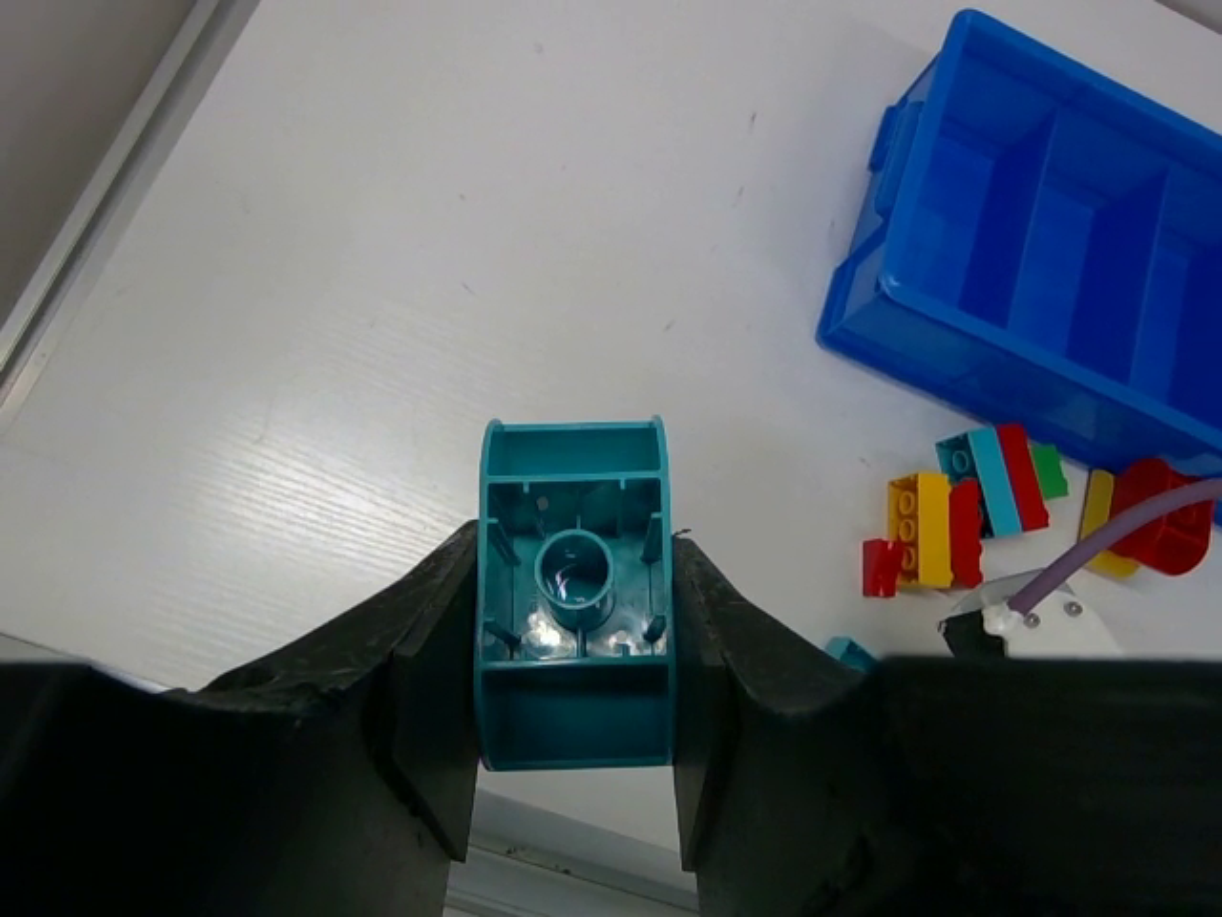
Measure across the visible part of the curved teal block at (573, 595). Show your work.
True size ≈ 6.0 cm
Endpoints: (571, 424), (575, 767)
Apparent size = sqrt((575 - 571)^2 + (767 - 424)^2) = 343 px
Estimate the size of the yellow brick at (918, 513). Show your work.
True size ≈ 6.2 cm
Endpoints: (918, 472), (920, 585)
Apparent size = sqrt((920 - 918)^2 + (585 - 472)^2) = 113 px
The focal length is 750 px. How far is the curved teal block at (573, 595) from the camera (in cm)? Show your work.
Distance from the camera = focal length * true size / apparent size = 750 * 6.0 / 343 = 13.1 cm
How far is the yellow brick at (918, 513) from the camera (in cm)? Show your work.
Distance from the camera = focal length * true size / apparent size = 750 * 6.2 / 113 = 41.2 cm
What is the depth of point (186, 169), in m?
0.401
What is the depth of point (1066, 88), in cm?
45.0
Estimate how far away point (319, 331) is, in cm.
39.8
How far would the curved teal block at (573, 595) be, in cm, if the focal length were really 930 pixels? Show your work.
Distance from the camera = focal length * true size / apparent size = 930 * 6.0 / 343 = 16.3 cm
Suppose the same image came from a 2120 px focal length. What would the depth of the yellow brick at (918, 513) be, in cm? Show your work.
Distance from the camera = focal length * true size / apparent size = 2120 * 6.2 / 113 = 116.3 cm
